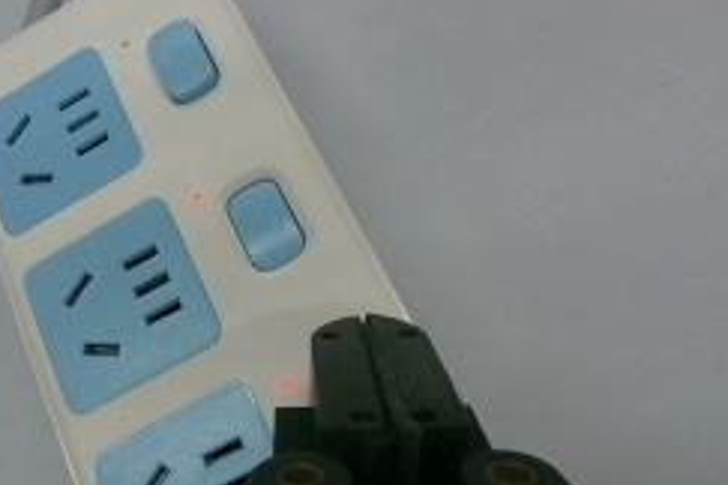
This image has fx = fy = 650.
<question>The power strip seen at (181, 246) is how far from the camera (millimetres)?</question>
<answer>128mm.</answer>
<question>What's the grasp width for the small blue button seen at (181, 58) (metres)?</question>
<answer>0.012m.</answer>
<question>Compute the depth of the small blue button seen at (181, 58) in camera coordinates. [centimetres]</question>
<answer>13.7cm.</answer>
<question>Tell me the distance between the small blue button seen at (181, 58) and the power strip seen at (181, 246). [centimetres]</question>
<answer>4.2cm.</answer>
